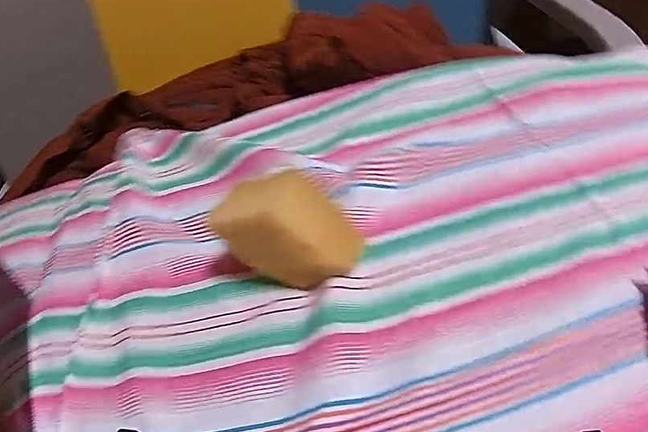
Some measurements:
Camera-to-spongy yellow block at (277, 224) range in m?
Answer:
0.244 m
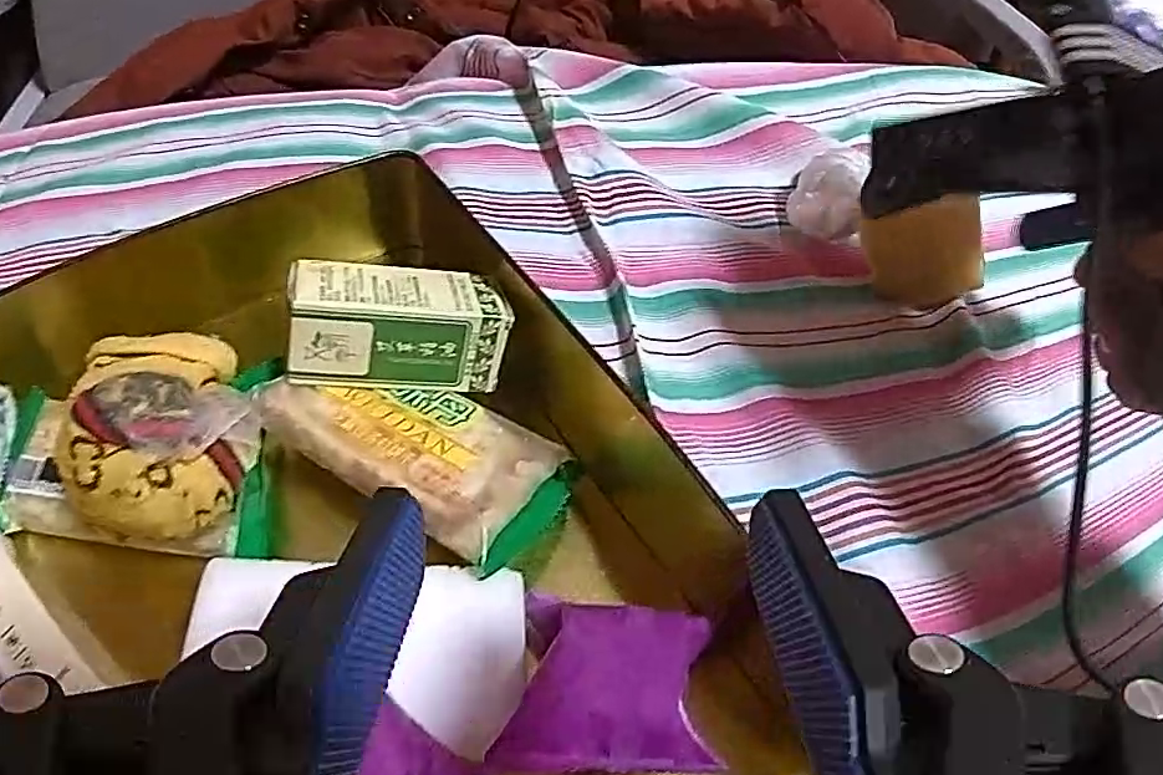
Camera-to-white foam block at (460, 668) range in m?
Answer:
0.178 m
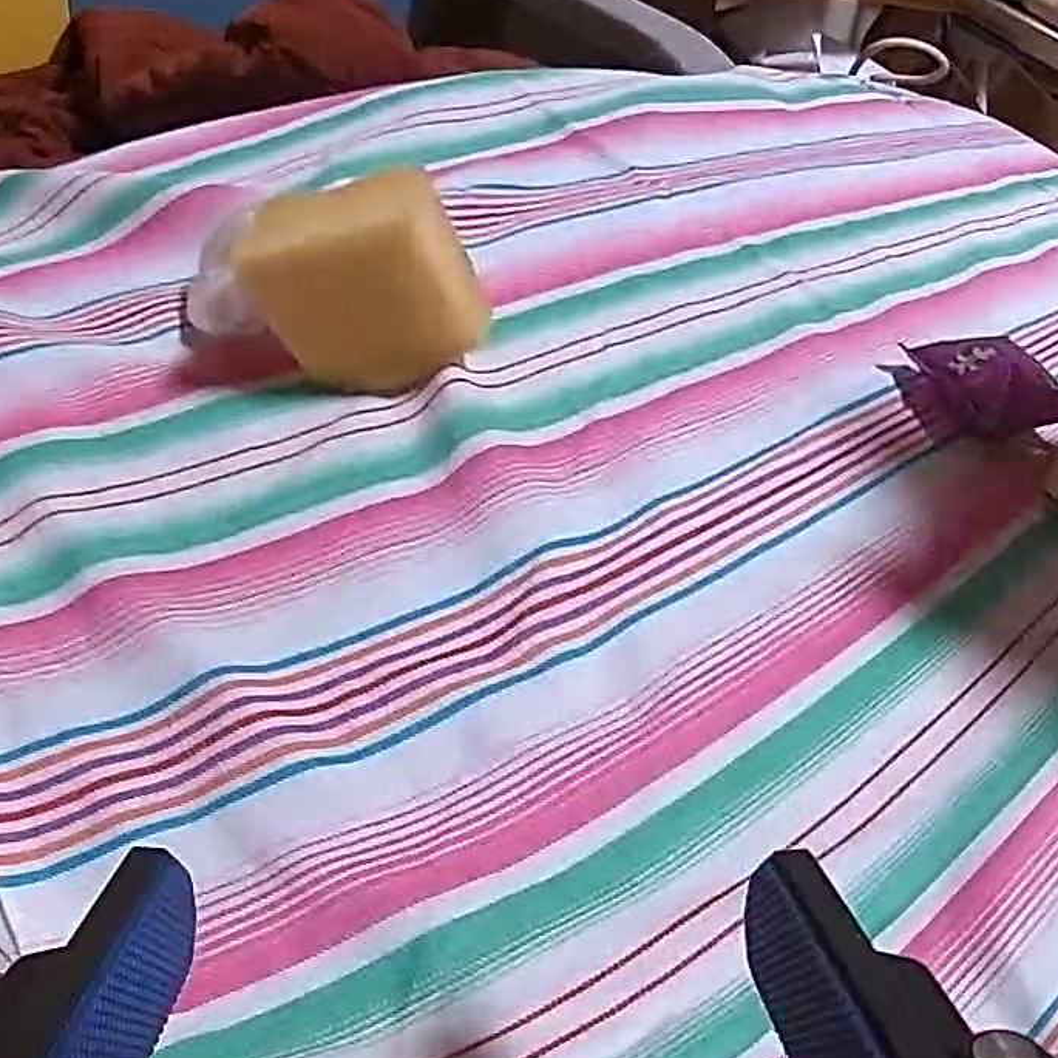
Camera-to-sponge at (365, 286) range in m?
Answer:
0.258 m
